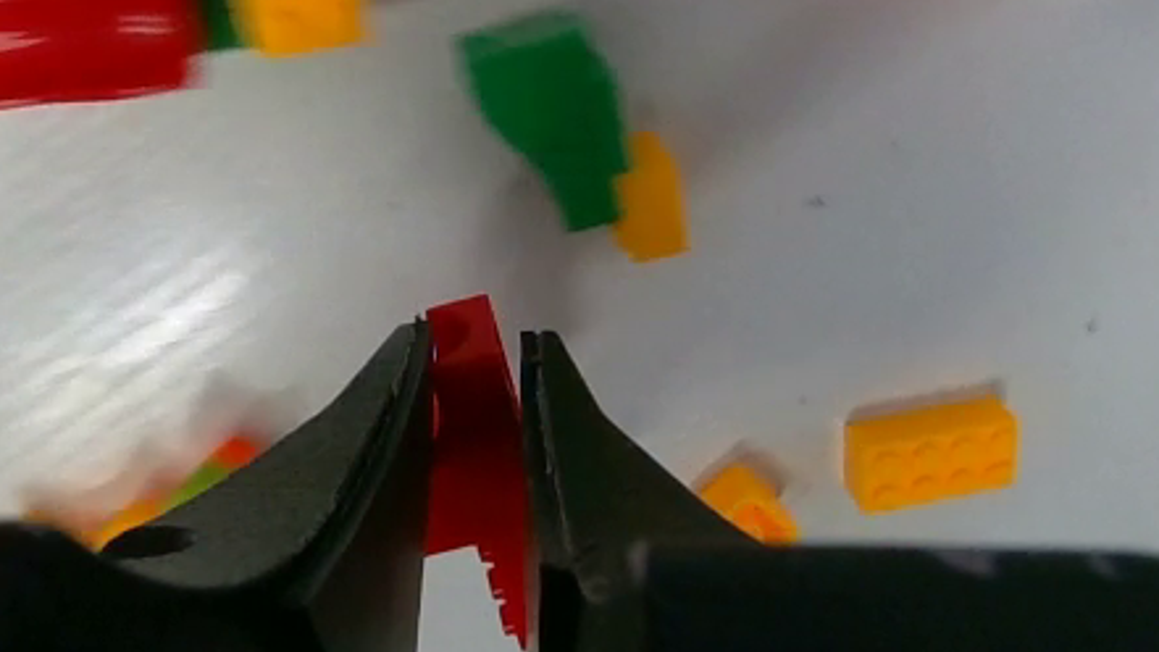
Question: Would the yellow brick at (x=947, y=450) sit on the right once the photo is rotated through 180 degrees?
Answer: no

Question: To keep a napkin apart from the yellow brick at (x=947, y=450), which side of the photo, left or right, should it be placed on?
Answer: left

